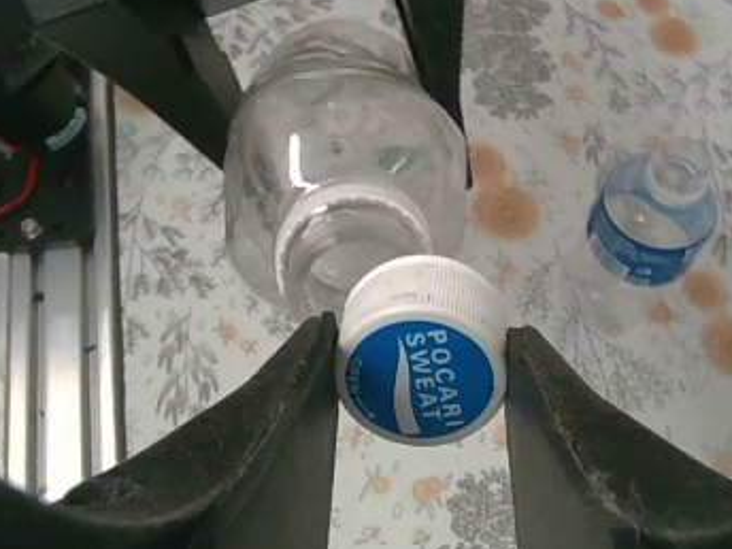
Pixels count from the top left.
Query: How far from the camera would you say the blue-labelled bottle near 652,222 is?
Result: approximately 42.6 centimeters
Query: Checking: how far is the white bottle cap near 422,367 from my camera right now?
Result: approximately 13.7 centimeters
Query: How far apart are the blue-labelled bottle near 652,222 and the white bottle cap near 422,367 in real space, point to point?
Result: approximately 32.4 centimeters
